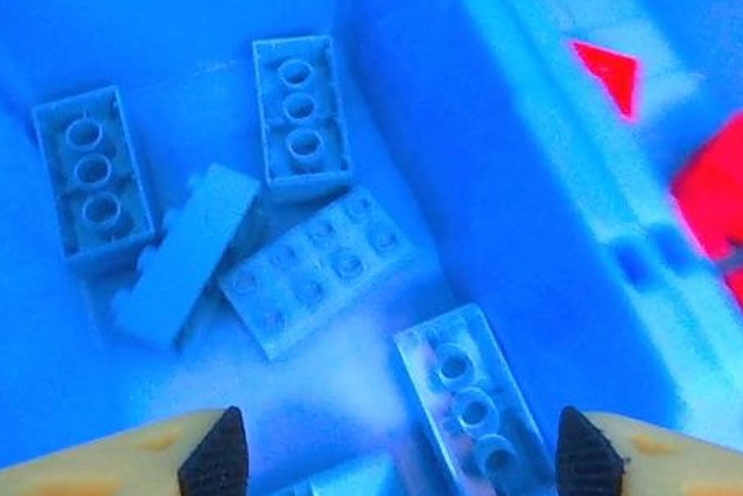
1. Sweeping your eyes across this photo in one direction, from which side, right or left, should you start so that the light blue brick at (483, 432) is seen before the light blue lego at (333, 257)?
right
2. In a NumPy image array indexed as img[row, col] with row 0 at the top, is the row index of the light blue brick at (483, 432) smaller than that of the light blue lego at (333, 257)?
no
3. From the camera's viewpoint, would 'go right of the light blue lego at (333, 257)' be a good hint for finding the light blue brick at (483, 432)?
yes
